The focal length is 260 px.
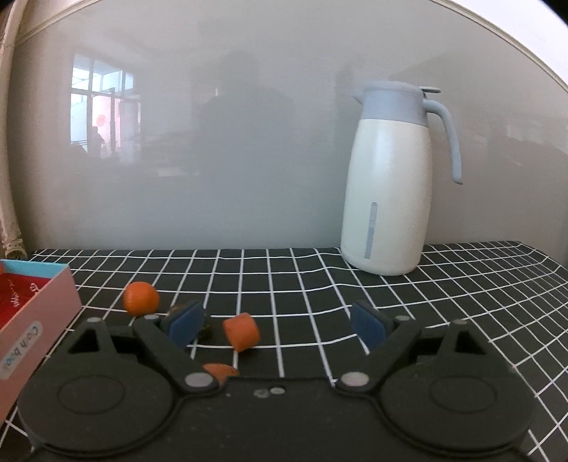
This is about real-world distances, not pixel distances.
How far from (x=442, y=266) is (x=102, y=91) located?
0.66 metres

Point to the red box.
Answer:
(36, 313)

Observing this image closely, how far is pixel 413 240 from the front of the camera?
0.33 meters

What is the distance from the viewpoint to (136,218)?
0.42 meters

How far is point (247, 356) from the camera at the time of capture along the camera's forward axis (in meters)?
0.22

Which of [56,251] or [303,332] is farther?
[56,251]

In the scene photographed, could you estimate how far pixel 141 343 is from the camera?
2.83 inches

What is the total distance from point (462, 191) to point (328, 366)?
1.514ft

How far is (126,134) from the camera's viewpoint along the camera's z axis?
0.37m

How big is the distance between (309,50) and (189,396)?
464mm

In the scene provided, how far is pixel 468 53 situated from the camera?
33.9 cm

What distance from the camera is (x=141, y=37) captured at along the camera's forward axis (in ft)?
1.02

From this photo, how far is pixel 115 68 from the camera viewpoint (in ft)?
1.07

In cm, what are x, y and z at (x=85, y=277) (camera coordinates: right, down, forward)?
(-28.8, 5.1, 31.5)

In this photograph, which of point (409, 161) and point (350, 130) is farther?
point (350, 130)

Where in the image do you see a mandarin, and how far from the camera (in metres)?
(140, 297), 0.240 metres

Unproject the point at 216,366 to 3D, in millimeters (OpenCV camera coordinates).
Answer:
(-43, 86, 167)

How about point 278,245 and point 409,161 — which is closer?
point 409,161

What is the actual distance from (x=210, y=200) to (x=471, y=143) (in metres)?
0.53
